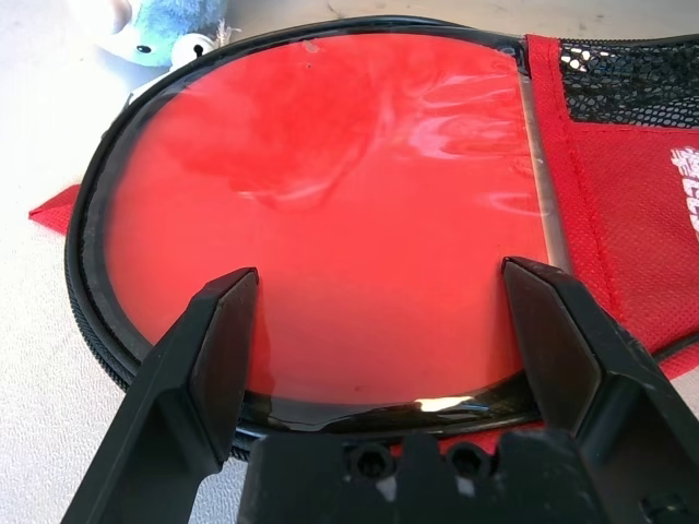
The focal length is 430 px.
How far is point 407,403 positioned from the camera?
10.8cm

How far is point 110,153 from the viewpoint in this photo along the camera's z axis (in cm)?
15.9

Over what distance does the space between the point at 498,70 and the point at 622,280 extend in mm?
96

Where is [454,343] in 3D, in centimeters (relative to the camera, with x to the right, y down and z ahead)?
(2.8, 2.1, 11.5)

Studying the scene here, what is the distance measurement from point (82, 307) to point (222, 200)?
0.054 meters

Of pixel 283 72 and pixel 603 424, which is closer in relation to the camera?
pixel 603 424

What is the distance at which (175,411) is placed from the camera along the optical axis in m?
0.076

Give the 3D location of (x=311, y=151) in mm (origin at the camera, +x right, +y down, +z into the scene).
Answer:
(-14, -41, 154)

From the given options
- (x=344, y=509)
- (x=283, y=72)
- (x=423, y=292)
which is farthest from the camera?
(x=283, y=72)

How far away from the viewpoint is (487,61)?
170 mm

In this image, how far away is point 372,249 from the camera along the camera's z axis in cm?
13.2

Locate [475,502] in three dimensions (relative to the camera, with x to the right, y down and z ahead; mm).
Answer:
(16, 30, 54)

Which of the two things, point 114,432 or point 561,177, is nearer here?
point 114,432

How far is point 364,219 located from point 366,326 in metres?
0.036

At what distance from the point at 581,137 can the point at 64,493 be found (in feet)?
0.663

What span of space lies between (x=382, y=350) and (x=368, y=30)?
14.0 centimetres

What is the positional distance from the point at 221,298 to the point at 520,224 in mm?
91

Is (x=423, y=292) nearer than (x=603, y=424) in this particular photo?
No

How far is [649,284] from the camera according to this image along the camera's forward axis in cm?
11.9

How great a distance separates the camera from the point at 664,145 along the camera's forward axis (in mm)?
141

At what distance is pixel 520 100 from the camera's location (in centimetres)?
16.1

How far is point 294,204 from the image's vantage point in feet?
0.470

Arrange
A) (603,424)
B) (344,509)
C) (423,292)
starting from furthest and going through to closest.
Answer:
1. (423,292)
2. (603,424)
3. (344,509)
